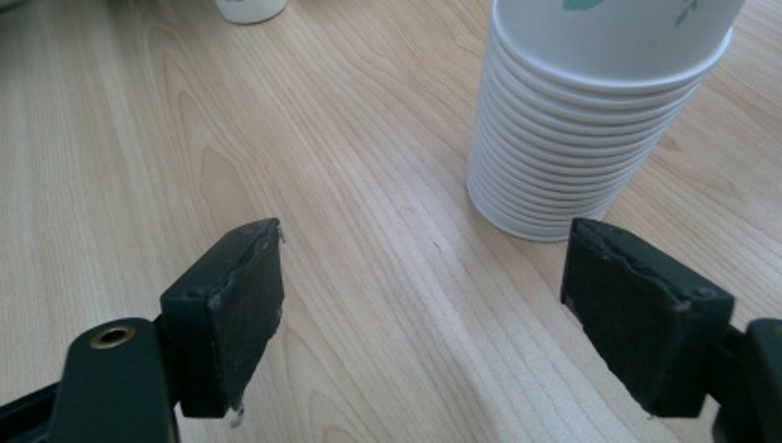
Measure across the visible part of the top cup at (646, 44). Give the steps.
Real span ≈ 5.8 cm
Opposite edges: (511, 44), (723, 44)
Apparent span = 723 - 511 = 212 px
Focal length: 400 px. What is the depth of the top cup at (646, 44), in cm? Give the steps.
Distance from the camera = focal length * real span / apparent span = 400 * 5.8 / 212 = 10.9 cm
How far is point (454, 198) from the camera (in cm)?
21.0
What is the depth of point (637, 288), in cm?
7.1
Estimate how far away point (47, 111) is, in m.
0.270
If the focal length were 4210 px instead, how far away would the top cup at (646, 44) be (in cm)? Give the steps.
Distance from the camera = focal length * real span / apparent span = 4210 * 5.8 / 212 = 115.2 cm
